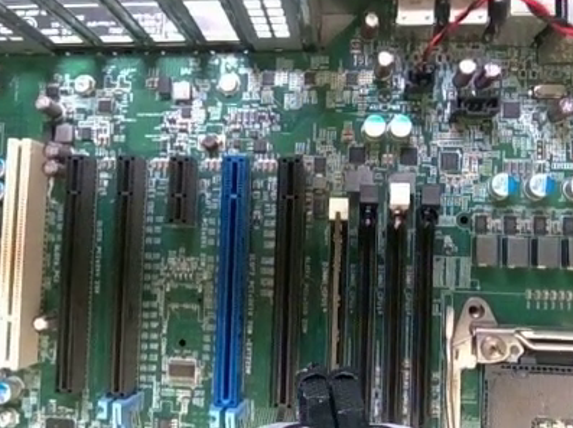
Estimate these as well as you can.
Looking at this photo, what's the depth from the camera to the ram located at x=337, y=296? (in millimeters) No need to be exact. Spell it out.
two hundred four millimetres
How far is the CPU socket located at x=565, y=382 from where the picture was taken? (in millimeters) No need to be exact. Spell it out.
one hundred ninety-five millimetres
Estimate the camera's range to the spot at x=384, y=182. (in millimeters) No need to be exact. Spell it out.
two hundred nine millimetres
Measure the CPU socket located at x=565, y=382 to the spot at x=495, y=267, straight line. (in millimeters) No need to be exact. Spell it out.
forty-six millimetres
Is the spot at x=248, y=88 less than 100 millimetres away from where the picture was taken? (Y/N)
N
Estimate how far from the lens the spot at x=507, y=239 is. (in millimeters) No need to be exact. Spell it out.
one hundred ninety-eight millimetres
